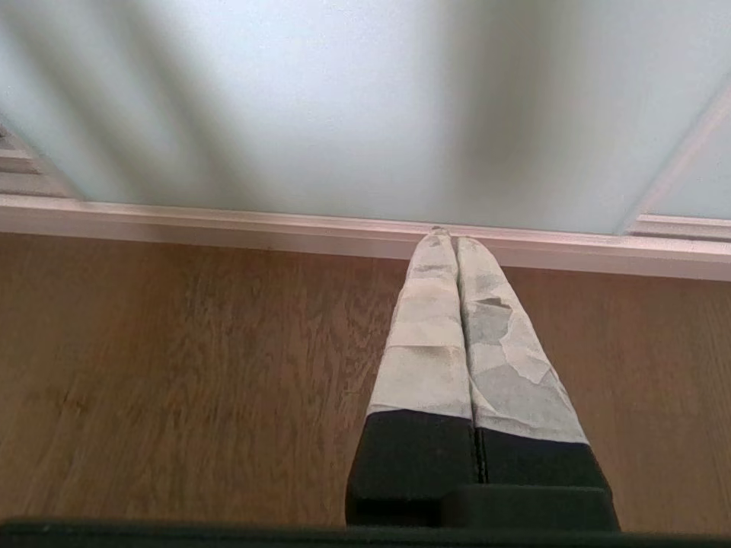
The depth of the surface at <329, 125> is 587 millimetres.
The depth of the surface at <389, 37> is 475 millimetres.
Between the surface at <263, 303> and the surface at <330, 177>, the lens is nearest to the surface at <330, 177>.
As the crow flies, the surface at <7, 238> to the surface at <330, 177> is 589 millimetres.
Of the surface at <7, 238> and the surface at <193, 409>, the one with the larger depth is the surface at <7, 238>.
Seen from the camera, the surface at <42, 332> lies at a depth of 790 millimetres.
